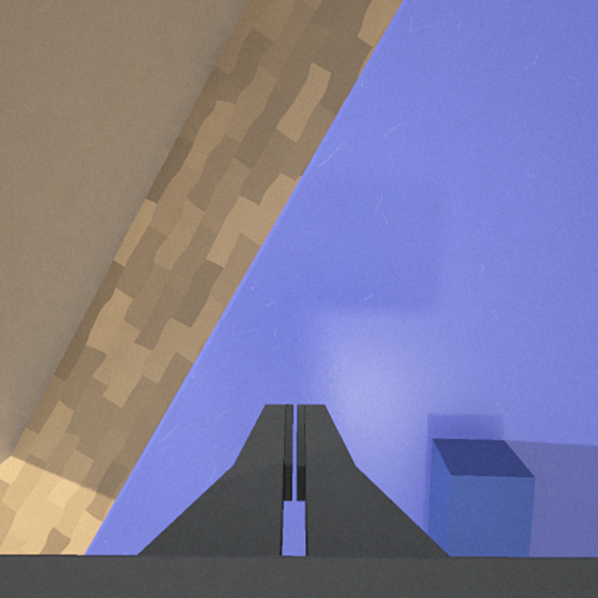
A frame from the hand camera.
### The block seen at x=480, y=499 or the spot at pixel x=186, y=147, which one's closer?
the block seen at x=480, y=499

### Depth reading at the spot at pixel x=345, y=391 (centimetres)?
approximately 25.2 cm

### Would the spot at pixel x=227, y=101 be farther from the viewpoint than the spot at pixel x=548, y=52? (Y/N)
Y

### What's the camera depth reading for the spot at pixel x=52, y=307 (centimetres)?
approximately 93.0 cm

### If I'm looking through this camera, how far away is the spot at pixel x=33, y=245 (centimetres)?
approximately 74.1 cm

